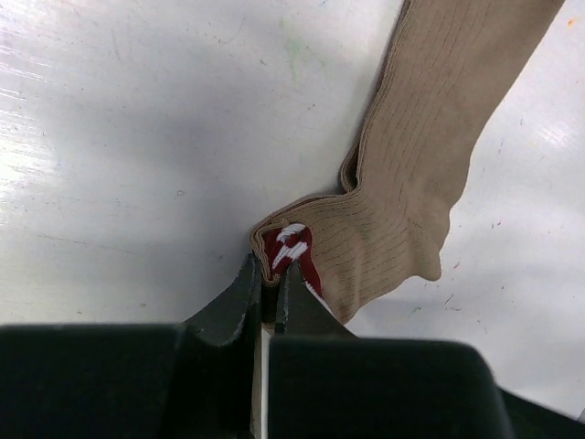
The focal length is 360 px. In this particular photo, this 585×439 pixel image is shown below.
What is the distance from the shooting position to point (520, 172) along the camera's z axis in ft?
0.739

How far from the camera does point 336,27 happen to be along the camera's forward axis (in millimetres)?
134

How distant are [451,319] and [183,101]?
233 millimetres

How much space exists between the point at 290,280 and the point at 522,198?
0.203m

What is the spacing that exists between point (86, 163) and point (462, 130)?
17.1 centimetres

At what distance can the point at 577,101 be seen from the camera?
0.223 m

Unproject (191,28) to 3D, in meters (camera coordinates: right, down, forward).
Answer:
(-0.032, -0.061, 0.113)

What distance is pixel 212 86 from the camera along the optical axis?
122 millimetres

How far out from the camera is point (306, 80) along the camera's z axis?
137mm

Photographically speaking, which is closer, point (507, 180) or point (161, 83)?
point (161, 83)

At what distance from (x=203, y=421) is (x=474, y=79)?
0.189 m

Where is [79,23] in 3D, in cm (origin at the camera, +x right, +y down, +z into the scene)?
(-6.0, -5.6, 9.9)

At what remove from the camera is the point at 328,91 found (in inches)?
5.63

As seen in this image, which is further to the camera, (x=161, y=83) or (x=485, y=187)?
(x=485, y=187)

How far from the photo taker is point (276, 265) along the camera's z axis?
0.129 meters

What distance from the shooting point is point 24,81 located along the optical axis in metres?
0.099

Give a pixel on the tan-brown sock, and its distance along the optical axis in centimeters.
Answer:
[430,155], 17.9 centimeters

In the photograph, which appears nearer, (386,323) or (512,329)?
(386,323)
